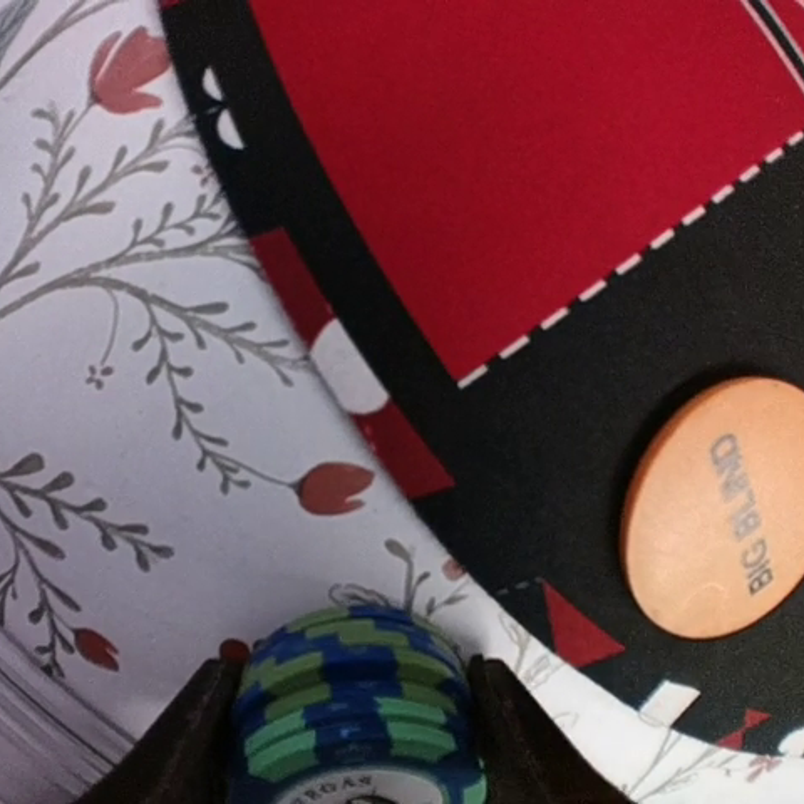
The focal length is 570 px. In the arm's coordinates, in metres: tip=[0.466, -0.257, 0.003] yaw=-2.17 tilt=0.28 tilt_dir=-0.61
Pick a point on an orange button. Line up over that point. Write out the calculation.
Orange button: pixel (731, 501)
Spot straight below the gripper: (354, 683)
Offset right in the picture ~ 0.063 m
Offset up in the picture ~ 0.035 m
Picture right, in the arm's axes = (cos(yaw), sin(yaw)) = (cos(-2.17), sin(-2.17)) = (-0.564, -0.826)
Picture up, in the arm's axes = (-sin(yaw), cos(yaw)) = (0.826, -0.564)
Move = offset right * picture right + offset up * picture up = 0.063 * (-0.564, -0.826) + 0.035 * (0.826, -0.564) = (-0.007, -0.072) m
Target = tip + move = (0.466, -0.257) + (-0.007, -0.072) = (0.459, -0.329) m
Length of the move = sqrt((-0.007)**2 + (-0.072)**2) = 0.072 m
Already lined up (within 0.02 m)? 0.072 >= 0.02, so no
